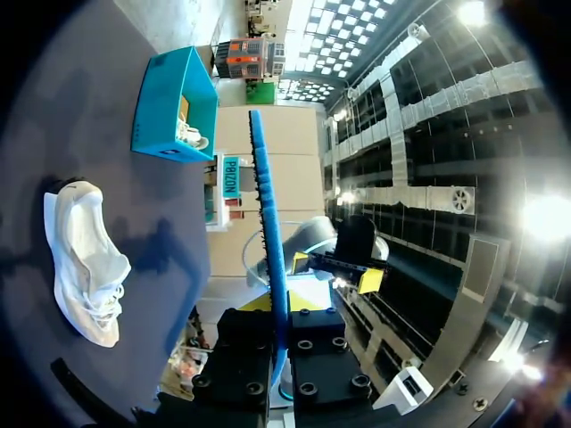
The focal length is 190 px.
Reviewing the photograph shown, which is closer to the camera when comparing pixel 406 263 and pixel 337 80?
pixel 406 263

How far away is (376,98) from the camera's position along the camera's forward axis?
15.760ft

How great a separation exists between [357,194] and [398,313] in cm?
429.1

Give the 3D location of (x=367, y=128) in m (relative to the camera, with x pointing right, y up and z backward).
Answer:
(2.855, 3.076, -5.499)

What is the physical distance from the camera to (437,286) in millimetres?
3007

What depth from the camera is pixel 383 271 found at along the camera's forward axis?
0.733 feet

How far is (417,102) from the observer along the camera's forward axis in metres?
3.317

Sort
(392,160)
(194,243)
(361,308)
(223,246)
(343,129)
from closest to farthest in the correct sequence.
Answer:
(194,243) < (223,246) < (392,160) < (361,308) < (343,129)

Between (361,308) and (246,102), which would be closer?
(246,102)

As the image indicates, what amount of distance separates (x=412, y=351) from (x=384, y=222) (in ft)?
13.413

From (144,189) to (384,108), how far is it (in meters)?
6.604

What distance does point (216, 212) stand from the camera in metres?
1.871

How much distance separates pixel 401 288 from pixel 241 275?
4.460 m

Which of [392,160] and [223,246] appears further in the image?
[392,160]

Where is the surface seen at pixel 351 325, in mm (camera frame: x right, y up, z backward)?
(2510, -3962, -5822)

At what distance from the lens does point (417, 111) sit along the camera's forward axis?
3291 millimetres

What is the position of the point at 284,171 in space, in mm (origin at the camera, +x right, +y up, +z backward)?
(4, 612, -2417)

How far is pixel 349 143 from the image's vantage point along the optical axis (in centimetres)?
656.2

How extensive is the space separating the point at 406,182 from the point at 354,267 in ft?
16.870

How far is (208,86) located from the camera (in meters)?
0.551

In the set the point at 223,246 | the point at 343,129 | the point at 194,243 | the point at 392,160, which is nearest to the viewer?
the point at 194,243

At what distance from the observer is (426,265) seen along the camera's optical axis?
365.1cm

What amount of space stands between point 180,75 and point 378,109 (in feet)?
21.485
